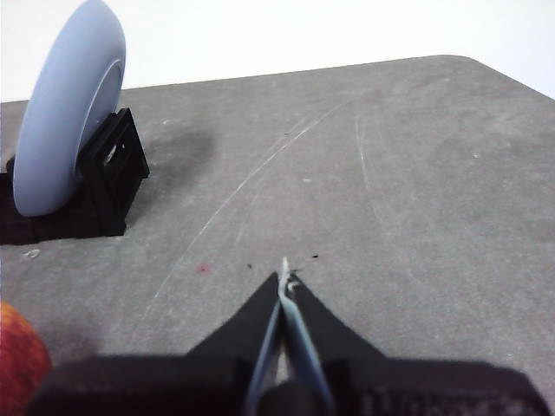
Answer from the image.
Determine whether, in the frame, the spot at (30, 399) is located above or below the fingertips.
below

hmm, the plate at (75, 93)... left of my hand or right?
left

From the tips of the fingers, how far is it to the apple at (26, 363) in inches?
6.1 inches

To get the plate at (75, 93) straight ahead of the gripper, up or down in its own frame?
up

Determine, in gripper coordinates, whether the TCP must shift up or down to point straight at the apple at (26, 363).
down

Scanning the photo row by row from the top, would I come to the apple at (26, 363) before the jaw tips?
no

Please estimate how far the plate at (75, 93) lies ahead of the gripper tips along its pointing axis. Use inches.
6.7 inches

